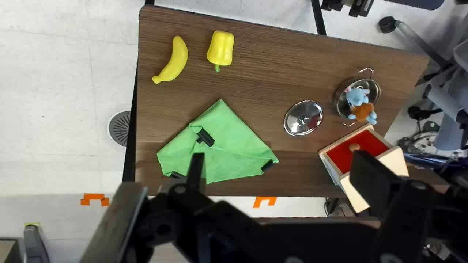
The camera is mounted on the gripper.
Any idea how wide the yellow pepper is, in cm? Answer in JSON.
Answer: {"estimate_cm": 4.7}
To pick up the metal lid, how wide is it across, in cm? Answer in JSON.
Answer: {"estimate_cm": 9.5}
How far apart, point to point, are the yellow banana seen at x=175, y=60 and the metal lid seen at x=303, y=117, in cm? Answer in JSON.
Answer: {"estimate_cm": 31.5}
Give the true size of the yellow pepper along its longest axis. Use cm. Answer in JSON.
Answer: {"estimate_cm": 7.7}
Which one's nearer, the metal lid or the yellow pepper? Answer in JSON.
Answer: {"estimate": "yellow pepper"}
What's the depth to the yellow banana, in cm? Answer in JSON.
Answer: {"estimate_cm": 48.9}
